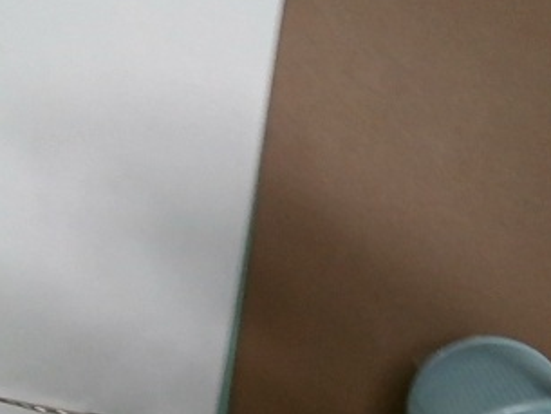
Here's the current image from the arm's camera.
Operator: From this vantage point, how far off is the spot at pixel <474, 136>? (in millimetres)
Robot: 373 mm
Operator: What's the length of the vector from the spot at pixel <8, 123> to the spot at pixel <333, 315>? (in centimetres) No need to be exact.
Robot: 21 cm
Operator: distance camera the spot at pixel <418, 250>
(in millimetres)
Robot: 379 mm
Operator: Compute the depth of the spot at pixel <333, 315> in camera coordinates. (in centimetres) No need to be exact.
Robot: 38 cm
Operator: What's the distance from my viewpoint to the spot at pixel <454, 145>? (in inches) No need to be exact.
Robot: 15 in
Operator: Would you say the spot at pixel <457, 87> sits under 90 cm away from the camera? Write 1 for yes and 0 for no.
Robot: 1
